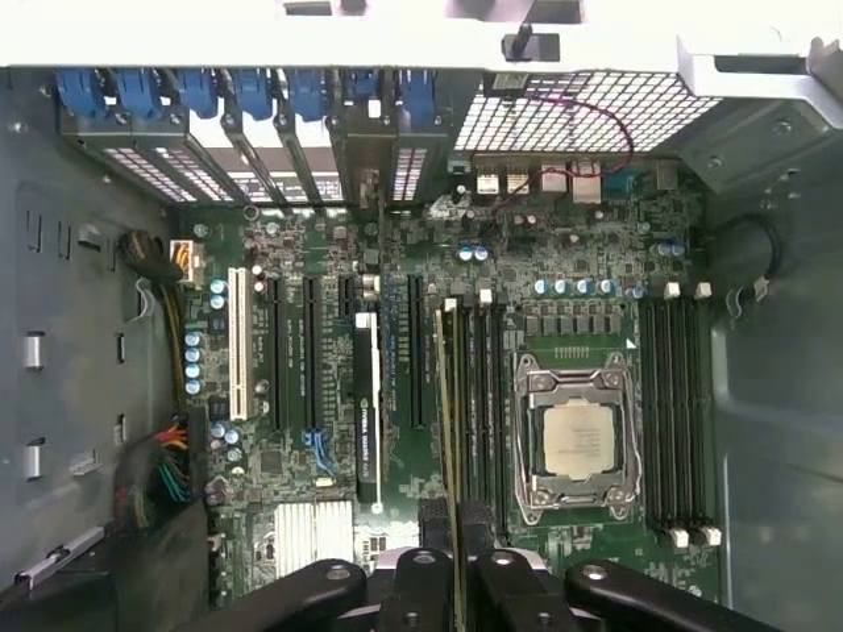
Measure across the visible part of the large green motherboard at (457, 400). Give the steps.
Real size ≈ 25.9 cm
Endpoints: (208, 412), (640, 392)
Size in pixels = √((640 − 208)² + (412 − 392)²) = 432 px
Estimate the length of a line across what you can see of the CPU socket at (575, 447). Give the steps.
Real size ≈ 8.2 cm
Endpoints: (571, 370), (579, 506)
Size in pixels = √((579 − 571)² + (506 − 370)²) = 136 px
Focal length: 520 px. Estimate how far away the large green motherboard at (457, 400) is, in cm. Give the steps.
Distance = focal length × real size ÷ size in pixels = 520 × 25.9 ÷ 432 = 31.2 cm
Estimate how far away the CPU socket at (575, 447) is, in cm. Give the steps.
Distance = focal length × real size ÷ size in pixels = 520 × 8.2 ÷ 136 = 31.4 cm
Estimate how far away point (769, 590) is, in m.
0.28
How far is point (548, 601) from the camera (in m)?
0.09
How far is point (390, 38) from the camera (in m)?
0.17
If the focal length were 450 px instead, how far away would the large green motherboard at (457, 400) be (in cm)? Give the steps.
Distance = focal length × real size ÷ size in pixels = 450 × 25.9 ÷ 432 = 27.0 cm
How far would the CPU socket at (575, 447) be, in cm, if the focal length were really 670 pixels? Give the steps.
Distance = focal length × real size ÷ size in pixels = 670 × 8.2 ÷ 136 = 40.4 cm
